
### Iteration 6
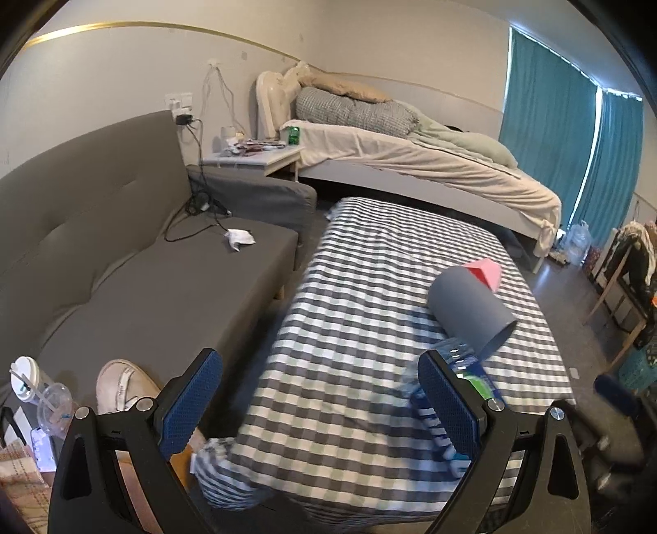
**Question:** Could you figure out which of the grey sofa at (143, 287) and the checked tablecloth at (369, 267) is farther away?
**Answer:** the grey sofa


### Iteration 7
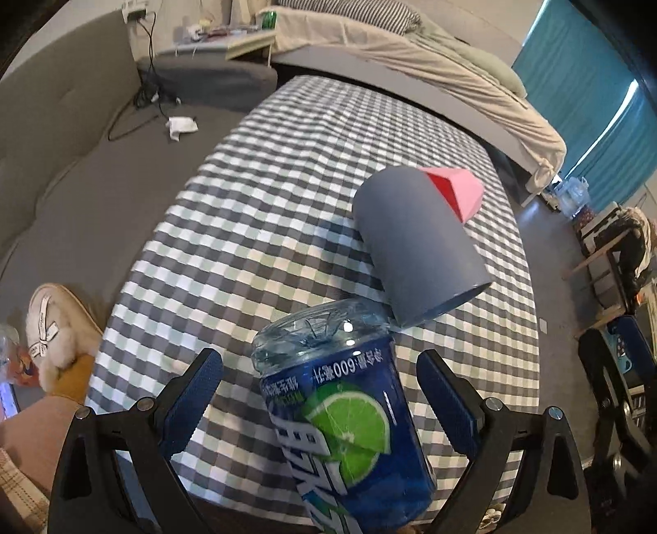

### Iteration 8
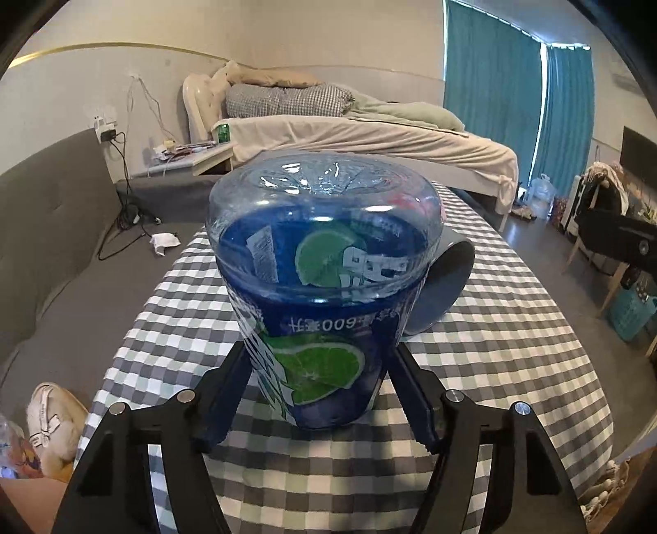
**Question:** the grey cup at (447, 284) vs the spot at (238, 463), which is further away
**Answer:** the grey cup at (447, 284)

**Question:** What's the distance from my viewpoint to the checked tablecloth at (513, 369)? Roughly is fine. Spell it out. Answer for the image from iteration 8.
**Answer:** five inches

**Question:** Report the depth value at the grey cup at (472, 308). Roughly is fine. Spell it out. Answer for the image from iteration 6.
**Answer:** nine inches

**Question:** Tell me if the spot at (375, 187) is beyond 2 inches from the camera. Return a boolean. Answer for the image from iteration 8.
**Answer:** true

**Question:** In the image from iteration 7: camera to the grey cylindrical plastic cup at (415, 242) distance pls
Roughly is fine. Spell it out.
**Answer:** five inches

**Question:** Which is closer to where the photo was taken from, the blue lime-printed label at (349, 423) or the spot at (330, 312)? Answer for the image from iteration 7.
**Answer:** the blue lime-printed label at (349, 423)

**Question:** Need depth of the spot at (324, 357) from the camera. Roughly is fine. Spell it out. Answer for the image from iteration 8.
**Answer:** three inches

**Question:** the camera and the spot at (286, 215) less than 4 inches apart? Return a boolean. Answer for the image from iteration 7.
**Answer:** false

